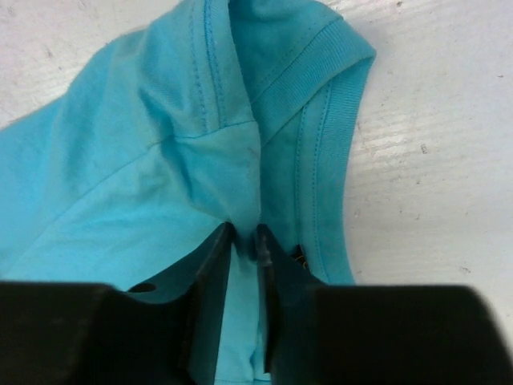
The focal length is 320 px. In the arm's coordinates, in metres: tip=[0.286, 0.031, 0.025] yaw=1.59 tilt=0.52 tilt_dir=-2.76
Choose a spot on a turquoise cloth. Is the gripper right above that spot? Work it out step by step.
Turquoise cloth: pixel (212, 116)
Where the gripper would land: (243, 232)
Gap right in the image ≈ -0.011 m
Gap up in the image ≈ 0.054 m
Image right, in the arm's axes = (cos(yaw), sin(yaw)) = (cos(1.59), sin(1.59)) = (-0.019, 1.000)
Image up, in the arm's axes = (-sin(yaw), cos(yaw)) = (-1.000, -0.019)
Move = gap right · image right + gap up · image up = -0.011 · (-0.019, 1.000) + 0.054 · (-1.000, -0.019) = (-0.054, -0.012) m
New position = tip + move = (0.286, 0.031) + (-0.054, -0.012) = (0.232, 0.019) m
Distance to move = √((-0.054)² + (-0.012)²) = 0.055 m
Lined up (within 0.02 m)? 0.055 ≥ 0.02, so no
